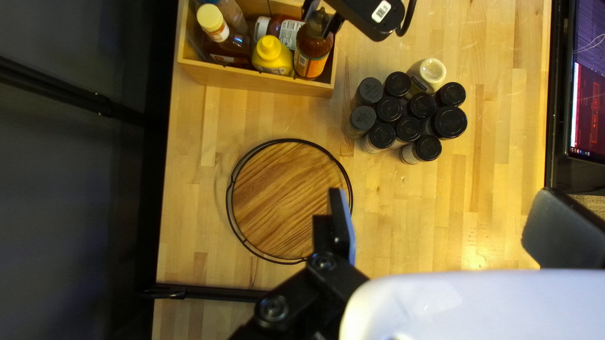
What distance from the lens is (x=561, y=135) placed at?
2.156 ft

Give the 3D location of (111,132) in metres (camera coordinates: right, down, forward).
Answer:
(-0.422, -0.098, 0.737)

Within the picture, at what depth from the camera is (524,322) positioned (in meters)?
0.068

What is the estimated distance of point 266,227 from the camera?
2.122ft

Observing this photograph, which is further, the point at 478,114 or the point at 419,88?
the point at 478,114

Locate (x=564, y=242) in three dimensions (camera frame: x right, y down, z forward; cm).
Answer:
(10.2, 2.6, 12.8)

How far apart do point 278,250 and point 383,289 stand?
0.584 meters

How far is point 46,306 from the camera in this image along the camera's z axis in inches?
23.01

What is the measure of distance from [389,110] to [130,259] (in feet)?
2.333

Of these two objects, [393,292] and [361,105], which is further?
[361,105]

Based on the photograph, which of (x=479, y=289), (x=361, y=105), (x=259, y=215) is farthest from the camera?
(x=259, y=215)

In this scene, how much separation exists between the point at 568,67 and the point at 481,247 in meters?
0.395

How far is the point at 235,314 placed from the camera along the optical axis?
0.666 meters

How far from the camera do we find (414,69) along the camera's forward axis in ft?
1.823

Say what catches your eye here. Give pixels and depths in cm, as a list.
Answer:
- round board (286, 201): 64.6 cm

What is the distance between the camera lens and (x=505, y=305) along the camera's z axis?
7.2 centimetres

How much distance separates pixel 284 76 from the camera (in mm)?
591

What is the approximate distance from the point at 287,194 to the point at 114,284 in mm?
479
